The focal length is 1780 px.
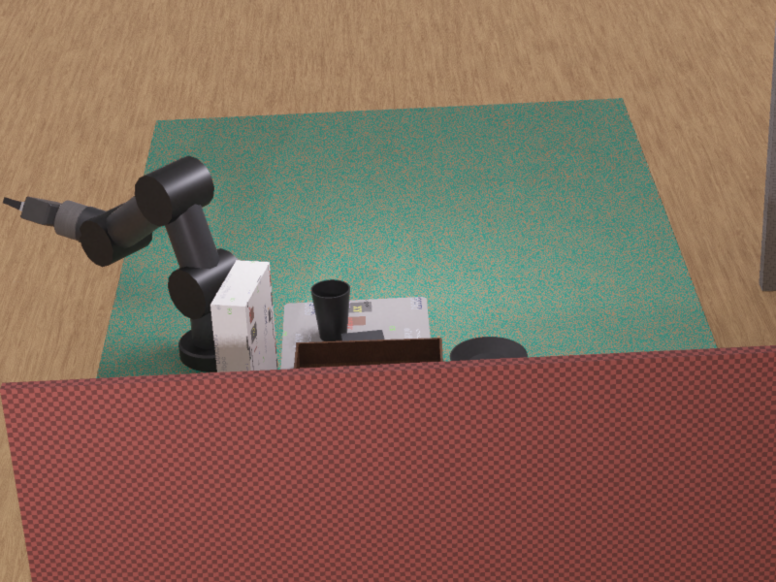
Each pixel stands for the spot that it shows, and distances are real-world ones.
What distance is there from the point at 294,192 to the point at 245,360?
0.961 meters

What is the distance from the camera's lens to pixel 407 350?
3.288 meters

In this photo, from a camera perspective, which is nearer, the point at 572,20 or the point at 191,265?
the point at 191,265

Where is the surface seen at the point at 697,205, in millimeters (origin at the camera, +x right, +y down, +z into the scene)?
(915, -253, 5254)

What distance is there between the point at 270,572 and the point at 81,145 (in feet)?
11.110

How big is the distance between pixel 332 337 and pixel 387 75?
10.003 ft

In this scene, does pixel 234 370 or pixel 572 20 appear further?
pixel 572 20

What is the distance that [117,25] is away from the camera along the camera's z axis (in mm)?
6878

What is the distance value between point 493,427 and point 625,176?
153.6 centimetres

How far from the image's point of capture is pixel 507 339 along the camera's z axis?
331.7 cm

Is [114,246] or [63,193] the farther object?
[63,193]

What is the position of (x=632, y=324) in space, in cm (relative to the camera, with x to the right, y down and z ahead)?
(46.7, 6.4, 339.1)

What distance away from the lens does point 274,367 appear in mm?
3253

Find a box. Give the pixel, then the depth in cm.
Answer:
[244, 319], 304.8 cm

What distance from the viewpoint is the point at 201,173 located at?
3224mm

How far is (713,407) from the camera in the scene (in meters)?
2.566

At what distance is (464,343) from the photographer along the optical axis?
3311mm

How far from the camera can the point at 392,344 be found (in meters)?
3.283
